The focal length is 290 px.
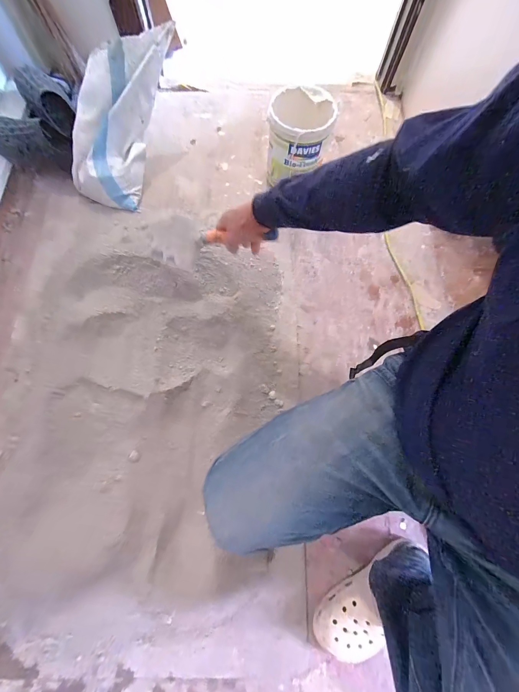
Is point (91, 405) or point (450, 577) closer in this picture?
point (450, 577)

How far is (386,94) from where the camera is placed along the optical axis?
104.4 centimetres

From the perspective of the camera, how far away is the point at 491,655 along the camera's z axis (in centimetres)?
26.4

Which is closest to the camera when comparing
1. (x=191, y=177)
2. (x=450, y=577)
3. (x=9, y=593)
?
(x=450, y=577)

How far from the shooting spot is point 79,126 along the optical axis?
0.82 m

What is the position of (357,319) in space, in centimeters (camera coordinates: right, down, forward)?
(26.9, -7.3, 78.7)

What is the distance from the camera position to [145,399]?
2.101ft

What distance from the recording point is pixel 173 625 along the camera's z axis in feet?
1.82

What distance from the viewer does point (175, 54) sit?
1.11 m

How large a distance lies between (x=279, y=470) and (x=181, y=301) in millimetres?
485

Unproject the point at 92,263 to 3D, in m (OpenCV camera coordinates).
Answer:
(-0.421, -0.210, 0.723)

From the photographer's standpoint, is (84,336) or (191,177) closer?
(84,336)

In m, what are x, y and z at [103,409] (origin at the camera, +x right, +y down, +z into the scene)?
(-0.357, 0.146, 0.654)

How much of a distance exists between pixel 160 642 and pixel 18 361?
0.69 metres

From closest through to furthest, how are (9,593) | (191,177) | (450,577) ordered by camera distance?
(450,577) → (9,593) → (191,177)

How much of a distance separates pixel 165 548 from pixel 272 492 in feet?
1.14

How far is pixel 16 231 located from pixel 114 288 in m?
0.39

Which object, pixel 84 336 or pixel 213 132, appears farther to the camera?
pixel 213 132

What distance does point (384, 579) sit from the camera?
0.48 meters

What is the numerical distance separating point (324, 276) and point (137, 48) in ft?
2.49

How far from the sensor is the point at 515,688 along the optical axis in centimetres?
24.3

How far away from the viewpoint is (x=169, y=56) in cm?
111.6

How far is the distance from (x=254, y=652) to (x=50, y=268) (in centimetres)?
102.2
